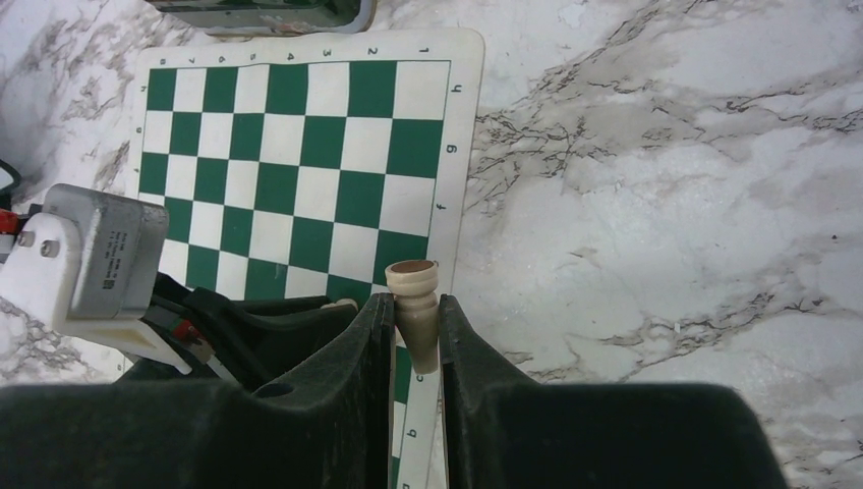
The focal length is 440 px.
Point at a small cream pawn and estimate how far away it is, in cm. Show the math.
Pixel: (411, 275)
Edges: (411, 261), (412, 363)
Apparent size = √((412 - 411)² + (363 - 261)²) = 102 px
True size ≈ 3.4 cm
Distance from the camera = focal length · true size / apparent size = 440 · 3.4 / 102 = 14.7 cm
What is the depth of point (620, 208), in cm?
23.9
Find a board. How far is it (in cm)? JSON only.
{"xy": [303, 134], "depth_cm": 32.3}
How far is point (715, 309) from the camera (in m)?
0.221
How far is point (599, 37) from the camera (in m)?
0.243
